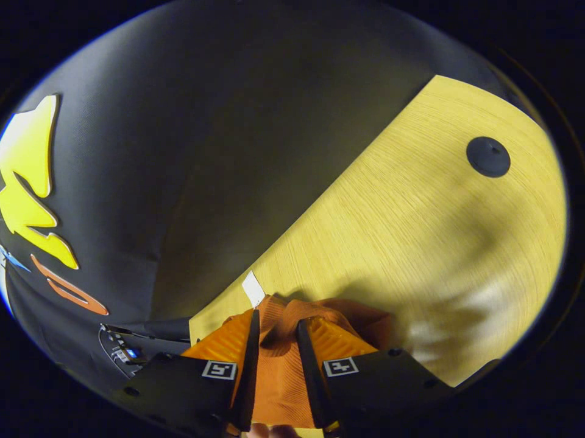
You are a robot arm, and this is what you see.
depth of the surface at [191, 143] 15.1 centimeters
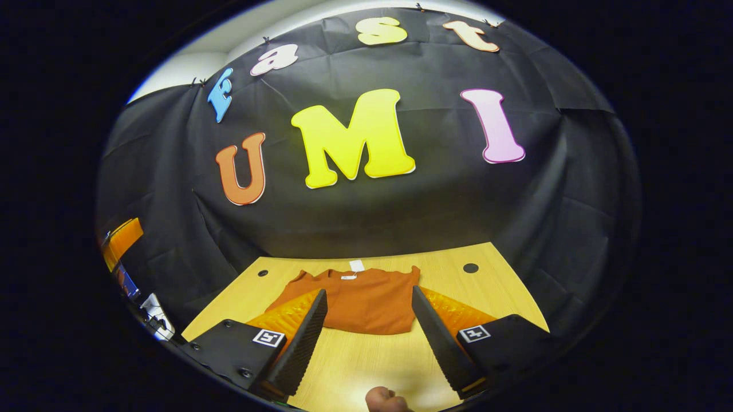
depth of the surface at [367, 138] 52.1 centimeters
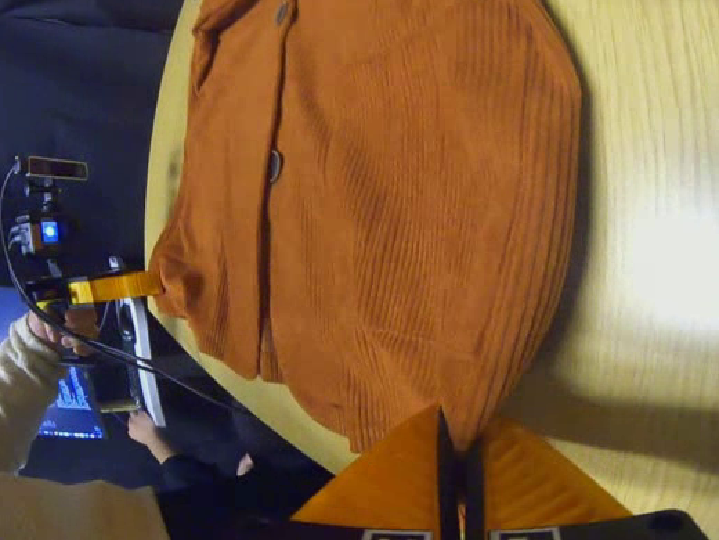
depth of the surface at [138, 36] 87.1 centimeters
